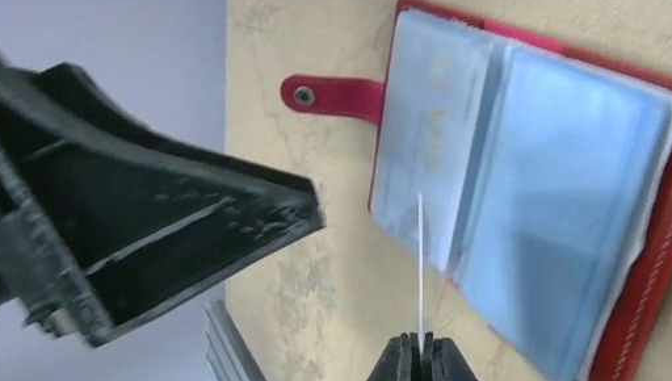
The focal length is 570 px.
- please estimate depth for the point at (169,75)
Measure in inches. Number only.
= 21.3
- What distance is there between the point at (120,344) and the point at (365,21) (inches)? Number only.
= 19.0
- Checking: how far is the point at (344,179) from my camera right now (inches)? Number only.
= 12.8
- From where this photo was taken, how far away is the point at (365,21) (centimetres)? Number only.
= 28.9
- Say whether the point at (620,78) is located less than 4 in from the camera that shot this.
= No
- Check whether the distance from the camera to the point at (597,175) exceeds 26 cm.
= No
